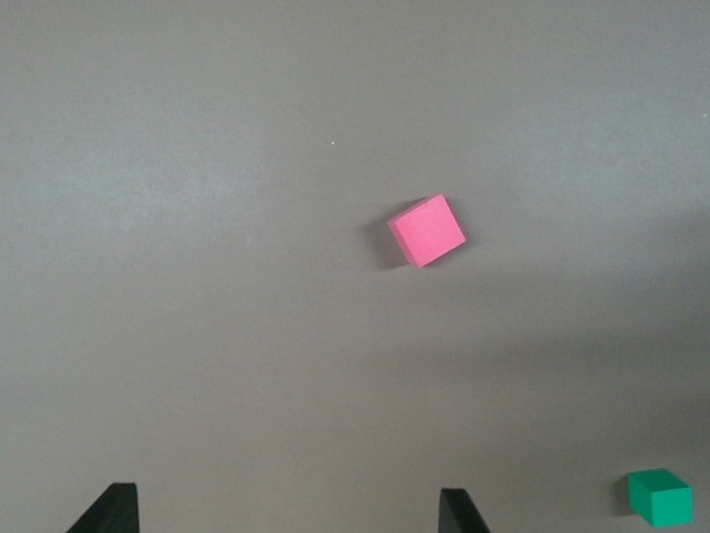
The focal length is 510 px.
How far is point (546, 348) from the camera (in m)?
0.65
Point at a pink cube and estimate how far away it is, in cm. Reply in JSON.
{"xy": [427, 232], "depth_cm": 56.1}
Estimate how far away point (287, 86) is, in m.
0.59
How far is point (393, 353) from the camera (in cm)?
64.8
